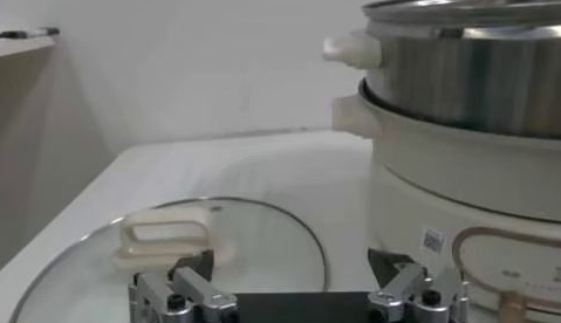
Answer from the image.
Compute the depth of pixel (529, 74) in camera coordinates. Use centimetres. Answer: 21.2cm
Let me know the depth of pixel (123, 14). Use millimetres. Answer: 640mm
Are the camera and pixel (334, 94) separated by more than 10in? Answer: yes
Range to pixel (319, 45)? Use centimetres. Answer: 64.7cm
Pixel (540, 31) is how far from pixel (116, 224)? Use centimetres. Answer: 44.5cm
